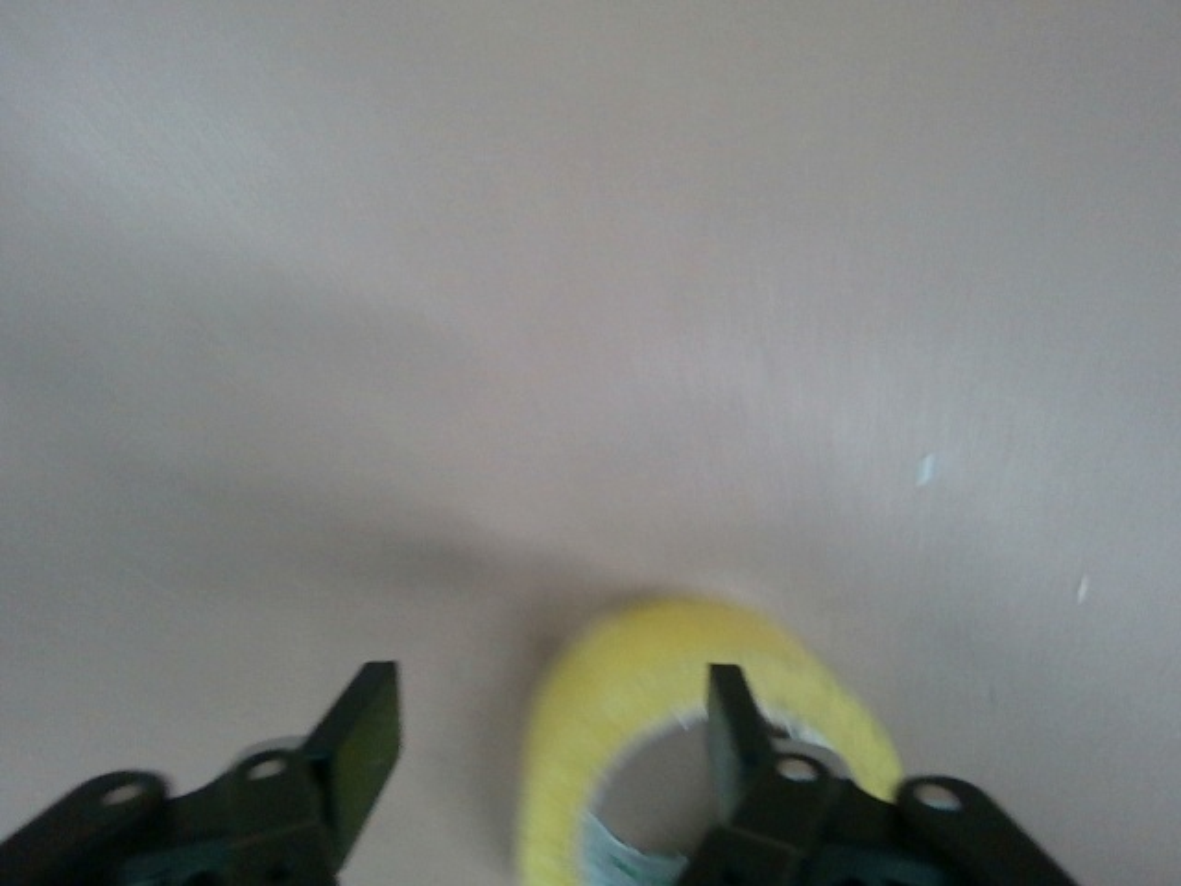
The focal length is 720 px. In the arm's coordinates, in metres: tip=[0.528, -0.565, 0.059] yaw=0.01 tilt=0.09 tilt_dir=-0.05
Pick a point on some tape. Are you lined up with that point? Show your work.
Tape: pixel (630, 678)
Spot straight below the gripper: (546, 624)
Error right in the image ≈ 0.023 m
Error up in the image ≈ -0.005 m
Image right, in the arm's axes = (cos(yaw), sin(yaw)) = (cos(0.01), sin(0.01)) = (1.000, 0.010)
Image up, in the arm's axes = (-sin(yaw), cos(yaw)) = (-0.010, 1.000)
Move = error right × image right + error up × image up = 0.023 × (1.000, 0.010) + (-0.005) × (-0.010, 1.000) = (0.023, -0.005) m
Target = tip + move = (0.528, -0.565) + (0.023, -0.005) = (0.551, -0.570) m
Length of the move = √(0.023² + (-0.005)²) = 0.024 m
Lined up (within 0.02 m)? 0.024 ≥ 0.02, so no
